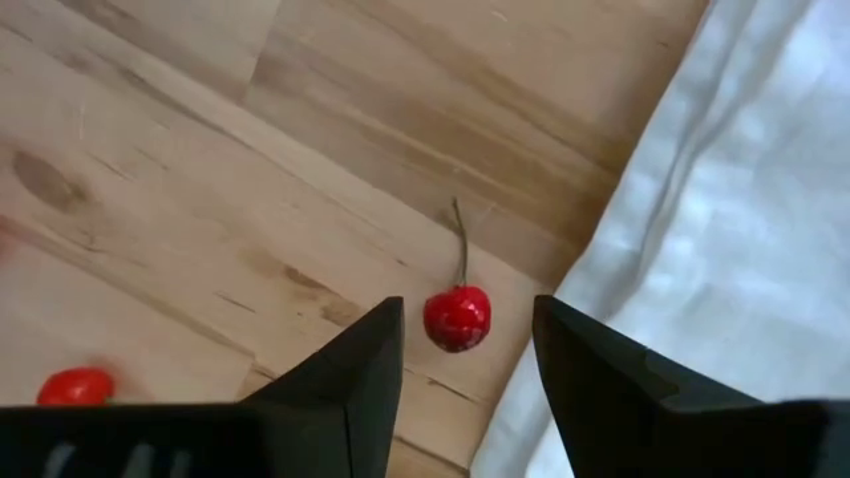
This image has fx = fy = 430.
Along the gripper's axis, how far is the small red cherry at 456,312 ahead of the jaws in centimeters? 3.1
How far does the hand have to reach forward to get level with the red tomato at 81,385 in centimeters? 4.8
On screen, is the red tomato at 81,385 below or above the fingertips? below
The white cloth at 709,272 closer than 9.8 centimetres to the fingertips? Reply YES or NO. YES
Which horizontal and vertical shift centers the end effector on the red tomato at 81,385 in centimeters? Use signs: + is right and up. (-15.6, -6.2)
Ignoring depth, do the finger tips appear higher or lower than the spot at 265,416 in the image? higher
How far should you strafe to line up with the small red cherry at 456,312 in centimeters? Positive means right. -0.3
